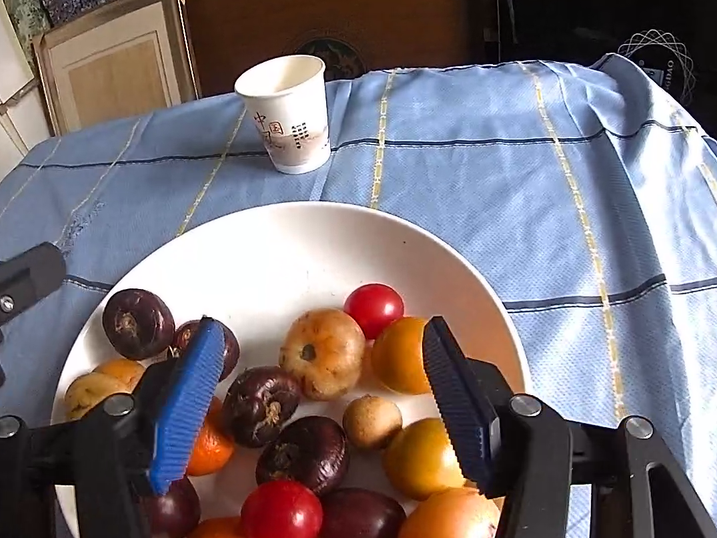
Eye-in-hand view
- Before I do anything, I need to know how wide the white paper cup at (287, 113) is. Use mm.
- 61 mm
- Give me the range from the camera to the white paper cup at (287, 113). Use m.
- 0.305 m
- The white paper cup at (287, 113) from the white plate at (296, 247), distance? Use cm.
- 10.6 cm
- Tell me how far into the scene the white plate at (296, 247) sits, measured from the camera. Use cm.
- 26.5 cm
